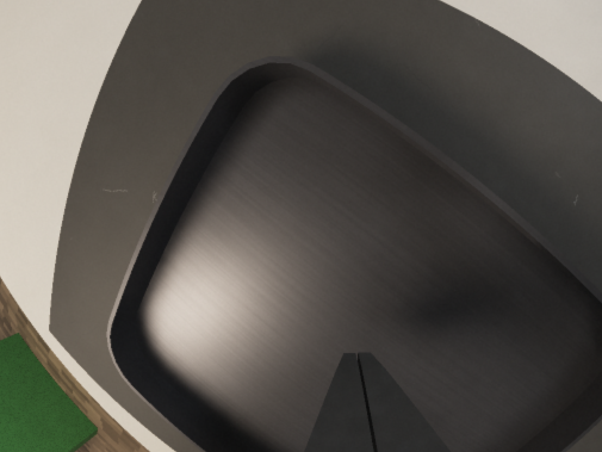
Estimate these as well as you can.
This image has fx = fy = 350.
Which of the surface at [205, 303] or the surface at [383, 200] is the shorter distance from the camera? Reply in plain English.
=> The surface at [383, 200] sits closer.
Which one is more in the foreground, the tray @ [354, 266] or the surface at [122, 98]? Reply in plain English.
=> I'd say the tray @ [354, 266].
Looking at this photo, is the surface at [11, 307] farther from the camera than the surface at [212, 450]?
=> yes
